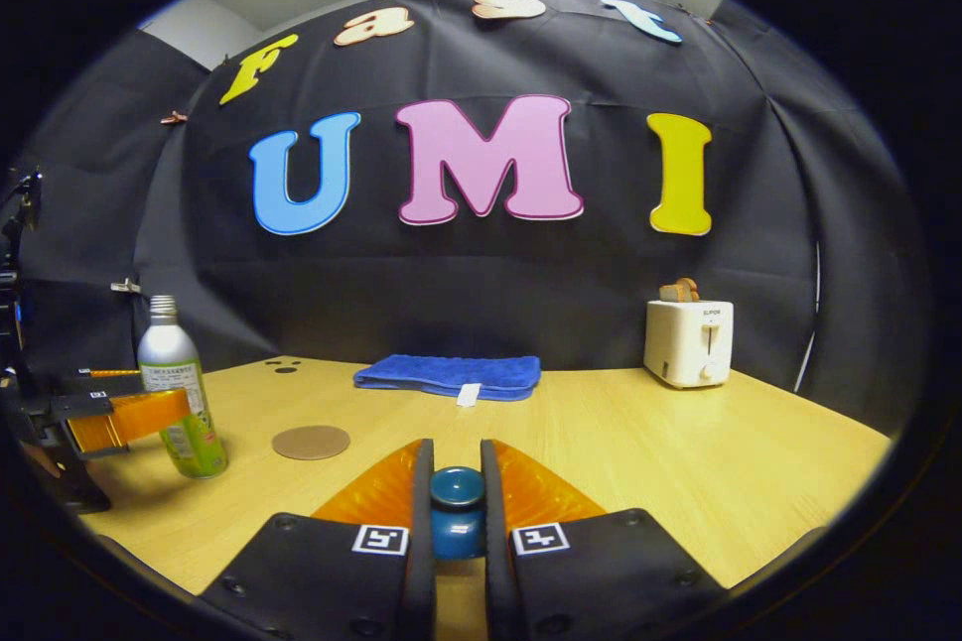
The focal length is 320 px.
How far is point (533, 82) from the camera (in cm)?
53.1
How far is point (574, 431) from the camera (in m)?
0.377
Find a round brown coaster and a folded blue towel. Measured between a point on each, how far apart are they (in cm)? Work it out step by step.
Round brown coaster: at (310, 442), depth ≈ 33.6 cm
Folded blue towel: at (453, 376), depth ≈ 62.4 cm
Offset across the image ≈ 18.2 cm
Depth offset = 62.4 - 33.6 = 28.8 cm
Total distance = sqrt(offset across the image^2 + depth offset^2) = sqrt(18.2^2 + 28.8^2) = 34.1 cm
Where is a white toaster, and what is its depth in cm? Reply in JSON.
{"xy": [692, 342], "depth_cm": 44.3}
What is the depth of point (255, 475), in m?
0.231
